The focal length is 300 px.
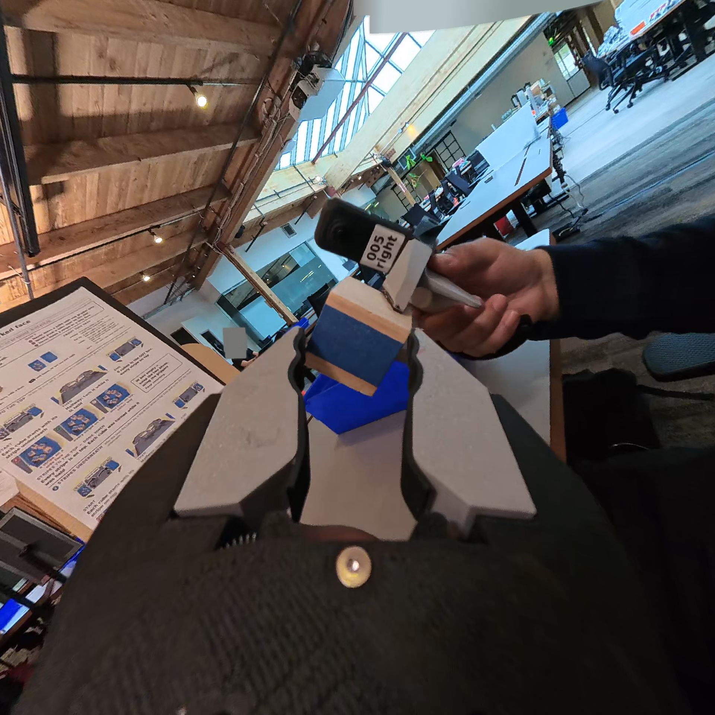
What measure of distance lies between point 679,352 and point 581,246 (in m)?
0.200

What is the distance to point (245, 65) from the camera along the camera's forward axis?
354.7cm

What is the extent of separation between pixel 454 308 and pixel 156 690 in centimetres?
22.6

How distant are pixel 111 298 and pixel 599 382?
134.3cm

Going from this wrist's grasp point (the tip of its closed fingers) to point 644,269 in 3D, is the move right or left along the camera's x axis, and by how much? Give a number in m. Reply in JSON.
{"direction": "right", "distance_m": 0.250}

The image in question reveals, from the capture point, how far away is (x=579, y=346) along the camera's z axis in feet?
4.748

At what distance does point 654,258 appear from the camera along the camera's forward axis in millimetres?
261

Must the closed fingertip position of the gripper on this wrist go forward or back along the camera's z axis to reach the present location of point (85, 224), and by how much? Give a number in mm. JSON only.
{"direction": "forward", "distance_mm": 3561}

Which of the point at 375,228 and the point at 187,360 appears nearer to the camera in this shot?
the point at 375,228

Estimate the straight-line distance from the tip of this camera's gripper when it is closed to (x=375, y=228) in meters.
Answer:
0.154

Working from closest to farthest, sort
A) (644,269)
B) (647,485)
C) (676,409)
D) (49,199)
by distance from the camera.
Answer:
(644,269), (647,485), (676,409), (49,199)

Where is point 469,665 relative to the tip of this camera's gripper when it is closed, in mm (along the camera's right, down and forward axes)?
(15, 56, -113)

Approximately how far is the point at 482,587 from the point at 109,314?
29.68 inches

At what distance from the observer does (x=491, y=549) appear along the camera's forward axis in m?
0.056

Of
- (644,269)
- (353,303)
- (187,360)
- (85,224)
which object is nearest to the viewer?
(353,303)

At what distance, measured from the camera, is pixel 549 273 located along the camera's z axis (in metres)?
0.261

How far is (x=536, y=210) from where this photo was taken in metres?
3.496

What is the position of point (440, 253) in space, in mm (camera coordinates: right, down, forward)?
(62, -78, 225)

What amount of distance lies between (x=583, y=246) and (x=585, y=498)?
0.291 metres

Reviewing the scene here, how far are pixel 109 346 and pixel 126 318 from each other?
69 mm

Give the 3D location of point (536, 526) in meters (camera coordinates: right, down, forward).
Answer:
(0.035, 0.033, 0.059)

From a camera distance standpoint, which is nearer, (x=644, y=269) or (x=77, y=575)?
(x=77, y=575)

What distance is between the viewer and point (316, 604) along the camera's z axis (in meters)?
0.045

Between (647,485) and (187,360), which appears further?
(187,360)

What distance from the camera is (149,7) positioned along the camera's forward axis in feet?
7.519

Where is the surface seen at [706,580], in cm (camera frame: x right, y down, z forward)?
(29.5, 18.8, 25.3)

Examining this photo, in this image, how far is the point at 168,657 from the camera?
0.133 ft
